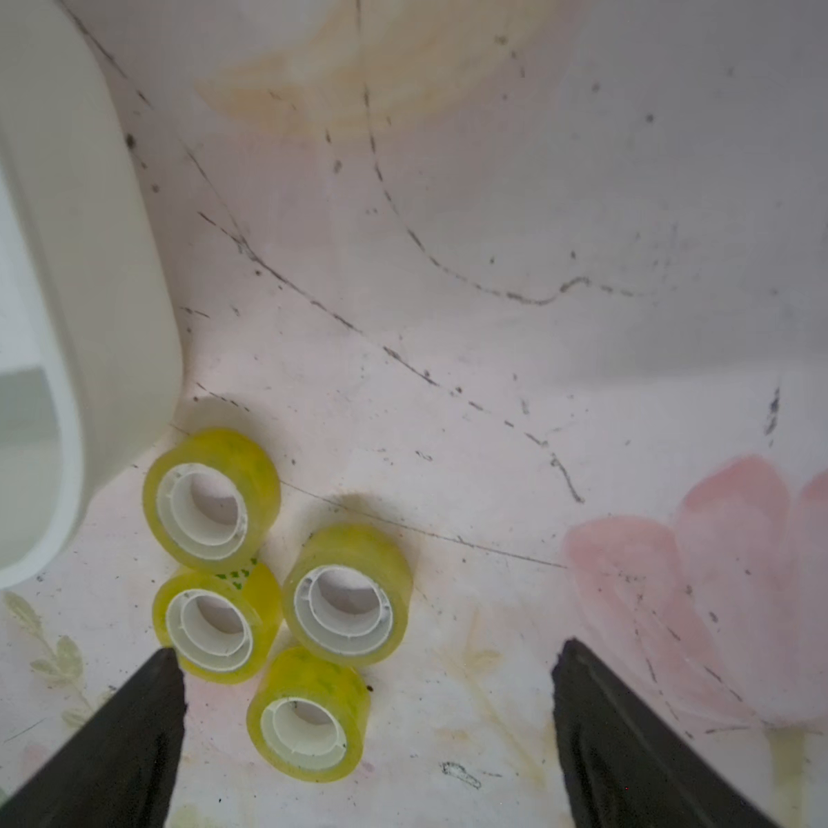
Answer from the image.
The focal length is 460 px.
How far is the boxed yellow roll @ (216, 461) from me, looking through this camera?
~15.7 cm
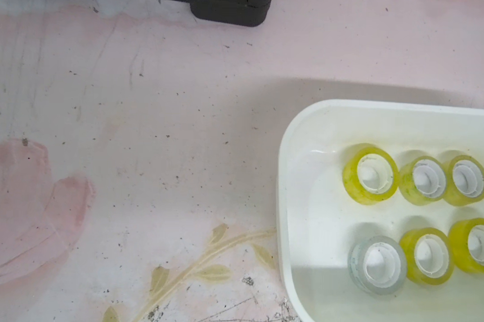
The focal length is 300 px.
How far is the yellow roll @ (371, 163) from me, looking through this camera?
~29.1 cm
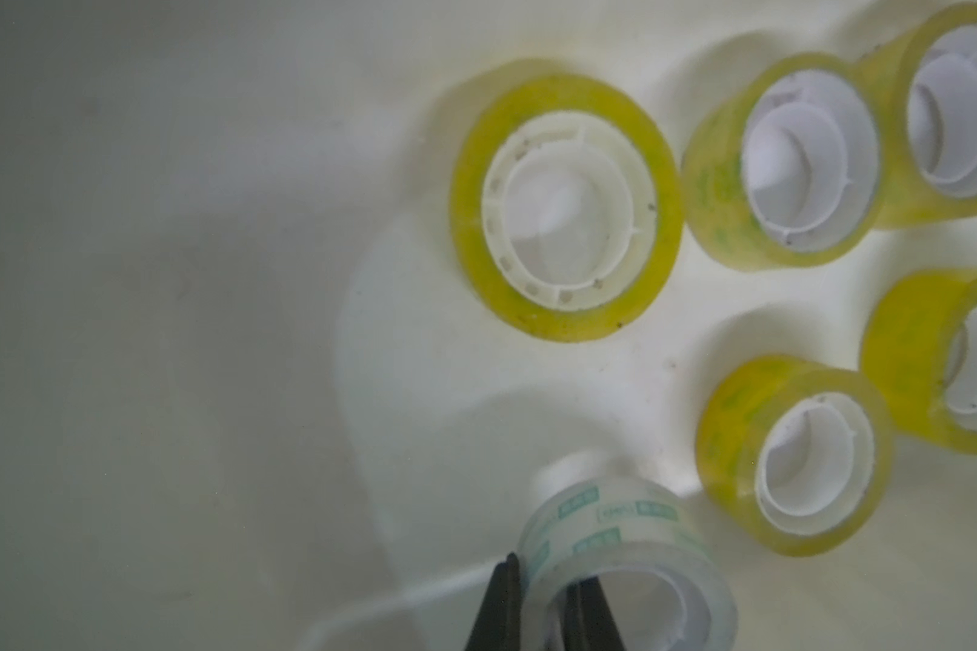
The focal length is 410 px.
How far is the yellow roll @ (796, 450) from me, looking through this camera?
~11.6 cm
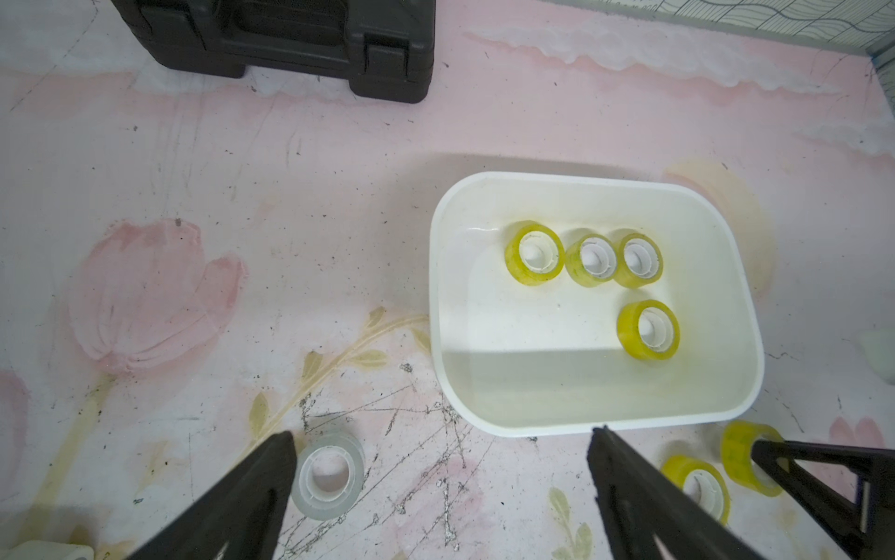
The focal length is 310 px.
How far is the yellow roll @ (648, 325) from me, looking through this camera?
~28.6 cm
